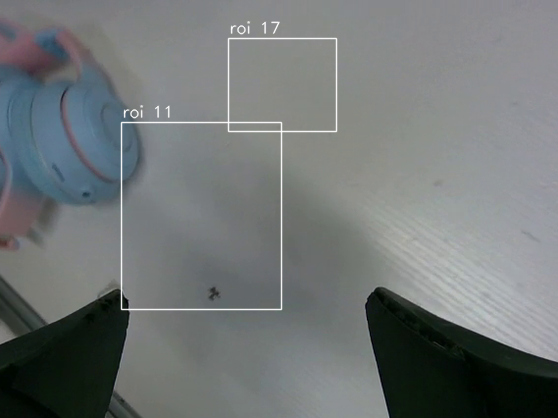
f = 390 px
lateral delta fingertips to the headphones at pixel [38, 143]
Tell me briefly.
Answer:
Estimate: 12 centimetres to the left.
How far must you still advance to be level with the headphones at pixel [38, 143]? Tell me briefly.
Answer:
Estimated 12 centimetres.
